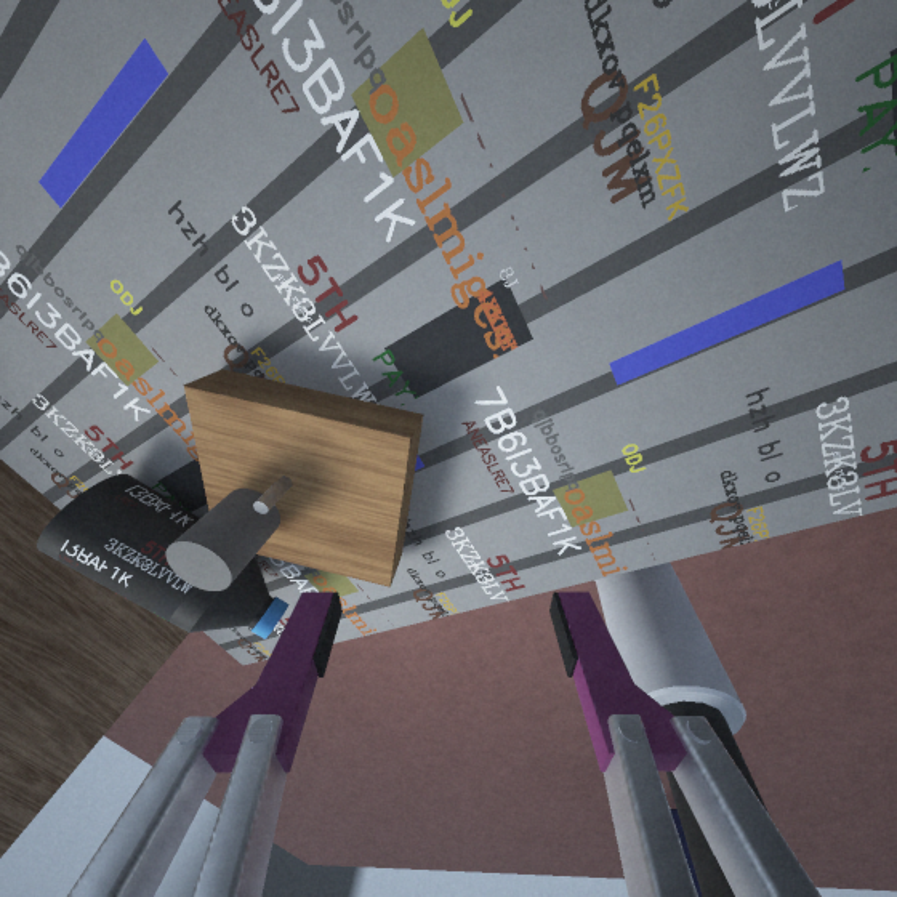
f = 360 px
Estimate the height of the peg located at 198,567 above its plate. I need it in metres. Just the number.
0.05
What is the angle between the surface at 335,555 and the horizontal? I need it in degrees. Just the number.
0
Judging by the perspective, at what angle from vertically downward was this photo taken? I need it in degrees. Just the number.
30
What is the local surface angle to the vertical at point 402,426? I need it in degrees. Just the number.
1
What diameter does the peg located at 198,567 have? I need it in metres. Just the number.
0.04
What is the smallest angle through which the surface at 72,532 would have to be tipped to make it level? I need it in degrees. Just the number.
35
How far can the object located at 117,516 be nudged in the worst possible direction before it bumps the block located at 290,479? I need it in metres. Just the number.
0.01
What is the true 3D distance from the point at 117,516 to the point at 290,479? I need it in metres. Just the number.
0.14
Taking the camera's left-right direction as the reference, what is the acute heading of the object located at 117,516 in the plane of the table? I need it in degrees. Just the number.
38
